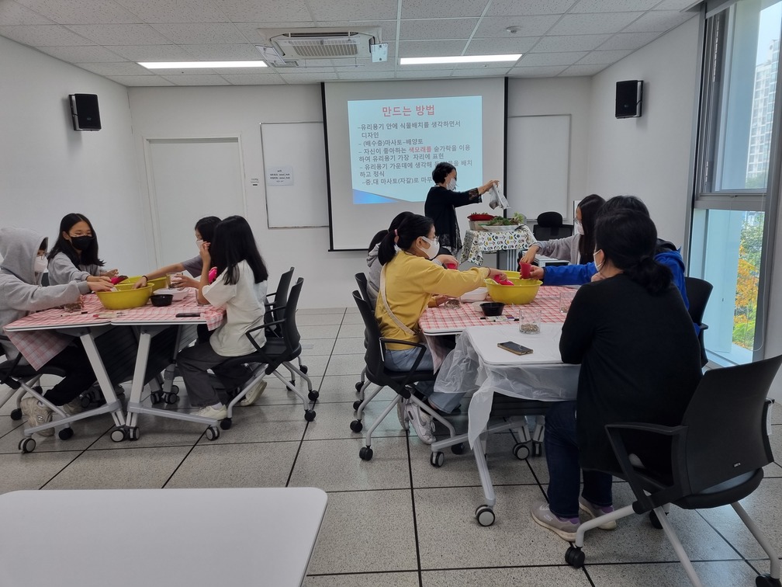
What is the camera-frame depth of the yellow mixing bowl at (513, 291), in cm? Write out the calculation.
Edge pixels: (486, 287), (539, 288)
Real span parallel to the image plane: about 31.6 cm
Apparent span = sqrt((539 - 486)^2 + (288 - 287)^2) = 53 px
Focal length: about 590 px
Distance from the camera = focal length * real span / apparent span = 590 * 31.6 / 53 = 351.8 cm
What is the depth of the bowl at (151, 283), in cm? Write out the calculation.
Edge pixels: (116, 284), (168, 284)
Real span parallel to the image plane: about 36.5 cm
Apparent span = 168 - 116 = 52 px
Distance from the camera = focal length * real span / apparent span = 590 * 36.5 / 52 = 414.1 cm
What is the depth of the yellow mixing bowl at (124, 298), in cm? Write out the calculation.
Edge pixels: (96, 294), (151, 293)
Real span parallel to the image plane: about 35.2 cm
Apparent span = sqrt((151 - 96)^2 + (294 - 293)^2) = 55 px
Distance from the camera = focal length * real span / apparent span = 590 * 35.2 / 55 = 377.6 cm
